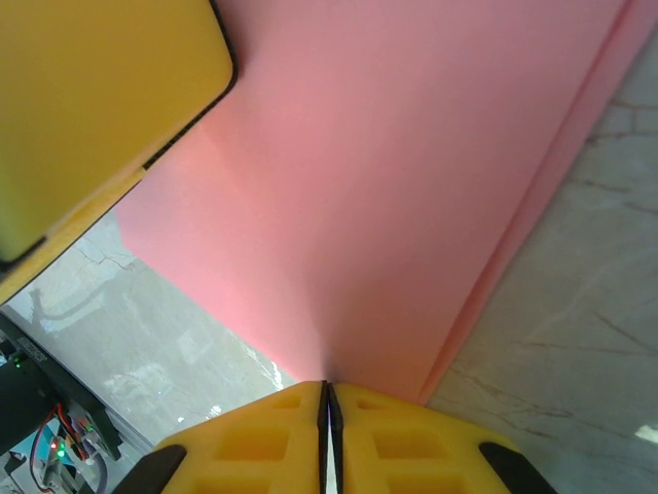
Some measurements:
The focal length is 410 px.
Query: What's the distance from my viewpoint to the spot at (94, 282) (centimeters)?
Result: Approx. 16.2 centimeters.
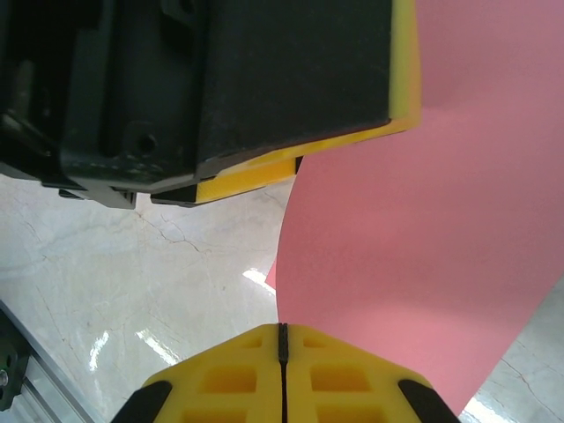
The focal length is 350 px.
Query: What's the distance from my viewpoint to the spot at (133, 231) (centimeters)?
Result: Approx. 22.4 centimeters.
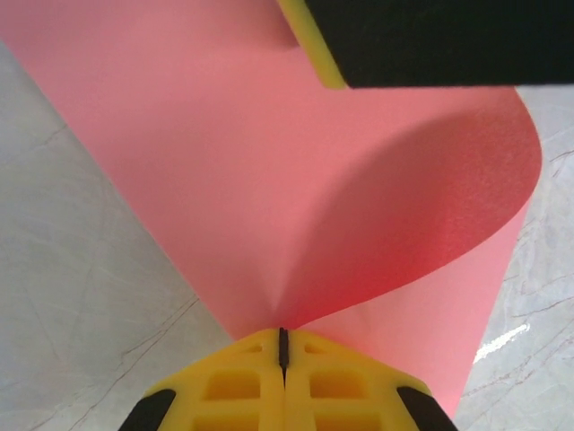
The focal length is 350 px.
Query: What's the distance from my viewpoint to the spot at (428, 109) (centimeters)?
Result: Approx. 9.5 centimeters.
